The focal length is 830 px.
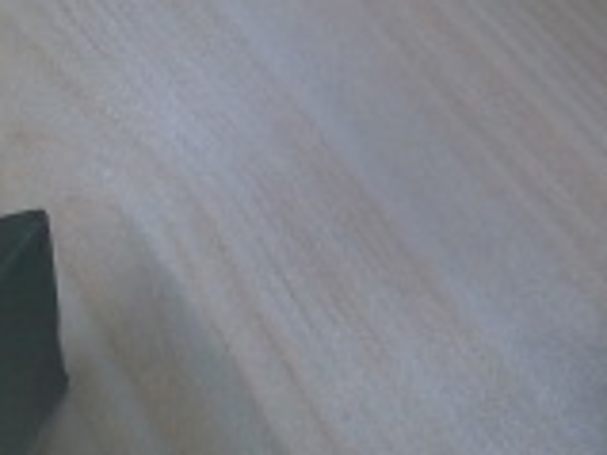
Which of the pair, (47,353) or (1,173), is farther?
(1,173)

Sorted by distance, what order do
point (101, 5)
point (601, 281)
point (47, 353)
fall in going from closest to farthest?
point (47, 353), point (601, 281), point (101, 5)

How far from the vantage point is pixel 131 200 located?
115 mm

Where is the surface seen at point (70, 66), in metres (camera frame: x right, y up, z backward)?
(-0.035, 0.024, -0.126)

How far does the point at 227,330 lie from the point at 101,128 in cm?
3.7

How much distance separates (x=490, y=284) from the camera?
0.11 m

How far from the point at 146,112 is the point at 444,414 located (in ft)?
0.20

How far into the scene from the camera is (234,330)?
0.11 meters

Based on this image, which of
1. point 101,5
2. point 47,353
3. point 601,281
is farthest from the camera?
point 101,5

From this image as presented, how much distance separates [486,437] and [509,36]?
6.2 centimetres

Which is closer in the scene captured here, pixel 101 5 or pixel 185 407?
pixel 185 407

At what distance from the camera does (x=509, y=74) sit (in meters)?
0.12

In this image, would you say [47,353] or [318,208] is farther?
[318,208]

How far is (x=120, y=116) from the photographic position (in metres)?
0.12

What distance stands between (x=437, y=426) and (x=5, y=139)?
0.07 meters

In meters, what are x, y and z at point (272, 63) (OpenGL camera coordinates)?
(-0.005, 0.025, -0.125)

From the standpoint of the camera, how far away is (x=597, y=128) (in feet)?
0.39

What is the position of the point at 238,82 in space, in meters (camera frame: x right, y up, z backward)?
(-0.010, 0.022, -0.124)

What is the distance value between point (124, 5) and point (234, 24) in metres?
0.02

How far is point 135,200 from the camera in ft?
0.38

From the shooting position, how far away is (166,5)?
0.13 metres

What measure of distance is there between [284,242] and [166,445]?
1.18 inches

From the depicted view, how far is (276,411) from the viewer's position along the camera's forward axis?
101 mm
